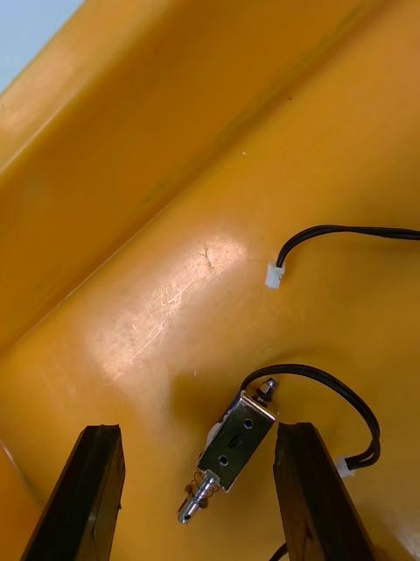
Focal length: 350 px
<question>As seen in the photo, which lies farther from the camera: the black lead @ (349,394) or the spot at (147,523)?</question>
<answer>spot at (147,523)</answer>
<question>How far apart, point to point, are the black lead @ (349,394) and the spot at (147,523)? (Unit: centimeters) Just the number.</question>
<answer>9.5</answer>
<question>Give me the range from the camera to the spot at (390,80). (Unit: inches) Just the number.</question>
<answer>4.6</answer>
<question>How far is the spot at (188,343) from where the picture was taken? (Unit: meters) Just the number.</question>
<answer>0.133</answer>
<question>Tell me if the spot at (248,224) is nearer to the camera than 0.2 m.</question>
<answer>yes</answer>
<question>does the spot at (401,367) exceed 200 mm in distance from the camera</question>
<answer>no</answer>
